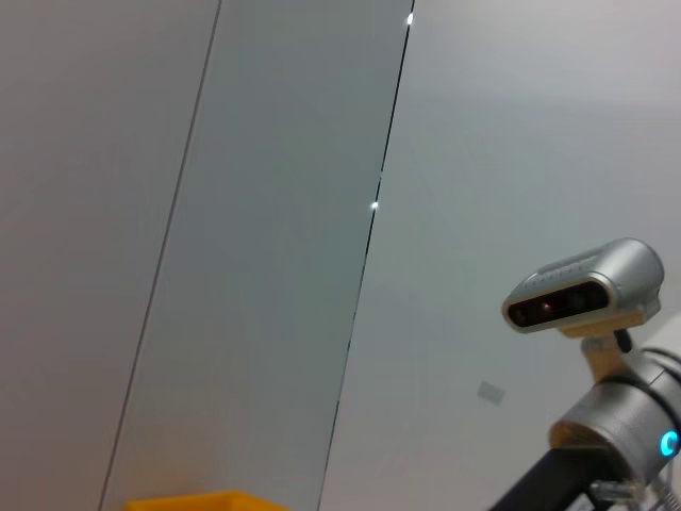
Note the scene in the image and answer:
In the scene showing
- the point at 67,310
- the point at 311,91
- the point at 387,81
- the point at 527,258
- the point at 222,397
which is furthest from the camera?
the point at 387,81

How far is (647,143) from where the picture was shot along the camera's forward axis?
0.792 metres

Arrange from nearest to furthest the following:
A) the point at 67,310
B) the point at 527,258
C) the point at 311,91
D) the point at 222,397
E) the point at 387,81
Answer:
the point at 67,310 < the point at 222,397 < the point at 311,91 < the point at 527,258 < the point at 387,81

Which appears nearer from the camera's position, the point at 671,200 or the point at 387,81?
the point at 671,200

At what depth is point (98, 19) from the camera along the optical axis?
462mm

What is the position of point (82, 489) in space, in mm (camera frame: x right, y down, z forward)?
(-188, 173, 491)

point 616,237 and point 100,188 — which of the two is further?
point 616,237

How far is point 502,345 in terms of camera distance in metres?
0.806

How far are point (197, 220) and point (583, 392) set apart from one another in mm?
487

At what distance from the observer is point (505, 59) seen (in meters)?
0.888

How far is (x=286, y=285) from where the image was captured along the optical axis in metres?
0.721

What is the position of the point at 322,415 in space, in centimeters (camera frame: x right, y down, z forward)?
(-1.3, 20.2, 83.4)

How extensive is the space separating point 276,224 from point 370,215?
0.241m

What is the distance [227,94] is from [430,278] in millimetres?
390

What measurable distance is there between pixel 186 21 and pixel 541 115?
0.498 meters

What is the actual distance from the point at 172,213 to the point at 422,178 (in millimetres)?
440

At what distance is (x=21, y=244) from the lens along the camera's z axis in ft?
1.396

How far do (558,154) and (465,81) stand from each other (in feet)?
0.556

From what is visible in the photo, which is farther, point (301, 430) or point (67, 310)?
point (301, 430)

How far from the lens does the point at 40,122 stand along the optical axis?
429 millimetres

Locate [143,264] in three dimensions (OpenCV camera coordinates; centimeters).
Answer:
(-15.3, 0.5, 52.3)

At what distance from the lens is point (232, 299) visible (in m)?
0.634

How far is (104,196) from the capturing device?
18.94 inches
